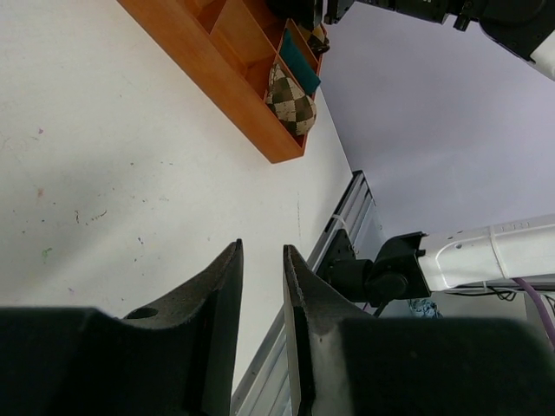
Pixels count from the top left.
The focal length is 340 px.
### Tell me which of pixel (322, 78) and pixel (457, 326) sits nearer to the lens.
Pixel (457, 326).

### Which one is farther, camera-wise: pixel (501, 16) or pixel (66, 291)?
Pixel (501, 16).

### Can you tell me whether pixel (203, 275) or pixel (22, 65) is closer to the camera?
Pixel (203, 275).

